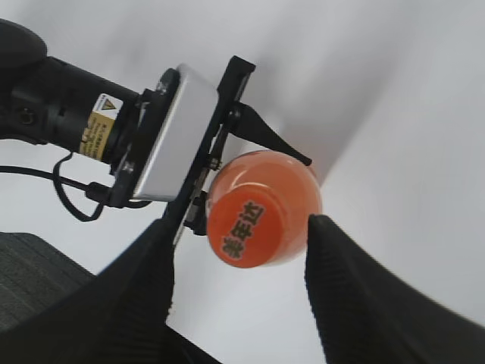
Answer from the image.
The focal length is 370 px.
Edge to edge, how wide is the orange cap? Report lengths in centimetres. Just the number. 2.9
